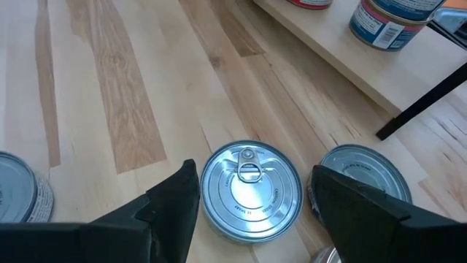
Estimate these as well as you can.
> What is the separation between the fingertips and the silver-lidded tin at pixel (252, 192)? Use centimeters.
8.8 centimetres
